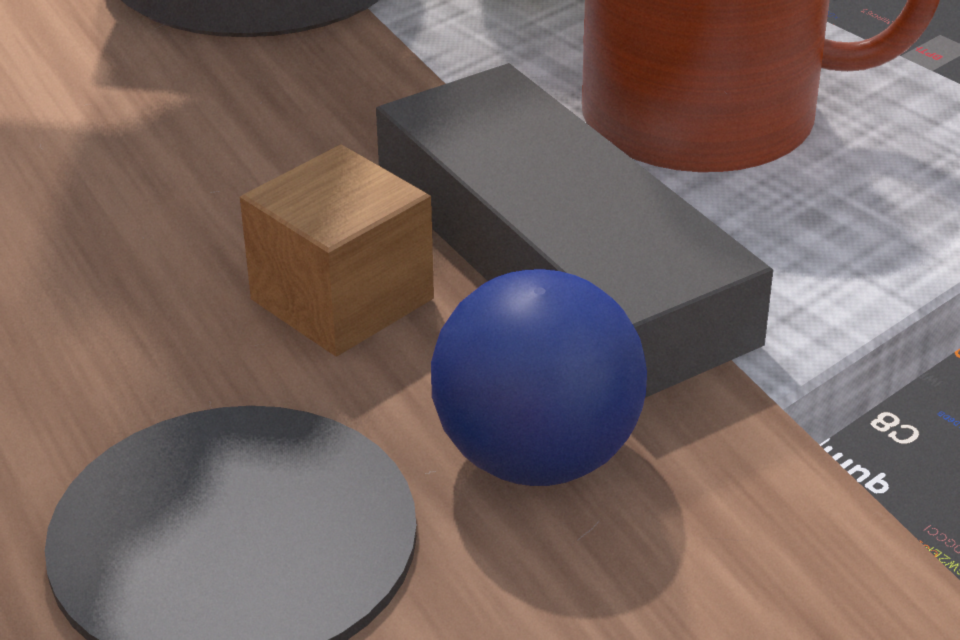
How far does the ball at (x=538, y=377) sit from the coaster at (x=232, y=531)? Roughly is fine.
9 cm

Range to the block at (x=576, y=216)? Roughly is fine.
53 cm

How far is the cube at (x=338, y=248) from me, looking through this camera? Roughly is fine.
51 cm

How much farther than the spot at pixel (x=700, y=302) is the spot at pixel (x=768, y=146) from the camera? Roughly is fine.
10 cm

